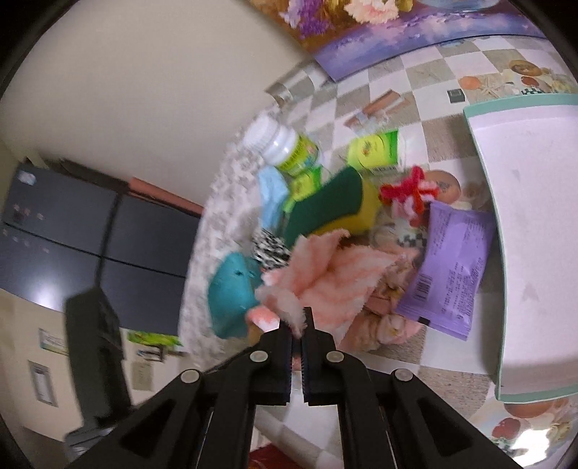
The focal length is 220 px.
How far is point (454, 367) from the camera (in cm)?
12.0
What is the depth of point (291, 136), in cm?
24.9
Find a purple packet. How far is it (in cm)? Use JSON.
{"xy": [438, 298], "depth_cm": 12.8}
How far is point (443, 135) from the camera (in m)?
0.164
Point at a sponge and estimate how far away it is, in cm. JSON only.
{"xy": [348, 202], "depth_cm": 18.2}
